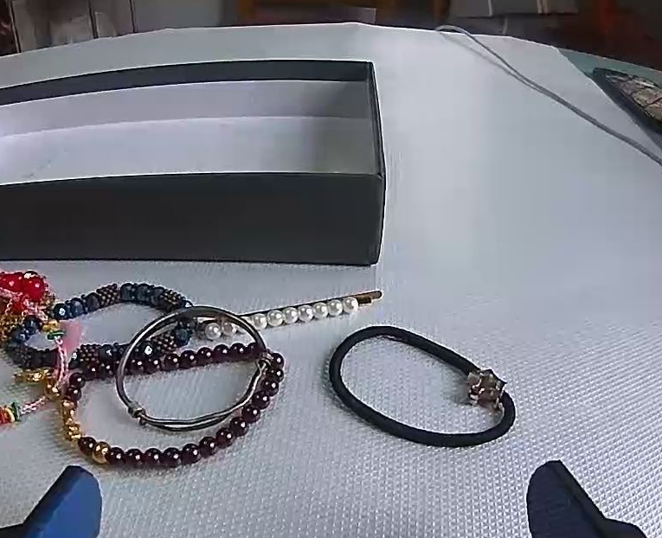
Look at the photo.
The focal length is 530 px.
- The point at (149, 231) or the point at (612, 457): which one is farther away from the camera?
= point at (149, 231)
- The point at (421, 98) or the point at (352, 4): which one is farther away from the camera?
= point at (352, 4)
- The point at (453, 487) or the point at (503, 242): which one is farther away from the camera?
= point at (503, 242)
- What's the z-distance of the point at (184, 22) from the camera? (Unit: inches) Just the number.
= 51.5
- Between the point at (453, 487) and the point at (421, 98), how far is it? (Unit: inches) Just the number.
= 12.7
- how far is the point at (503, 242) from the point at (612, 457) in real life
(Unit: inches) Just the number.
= 4.6
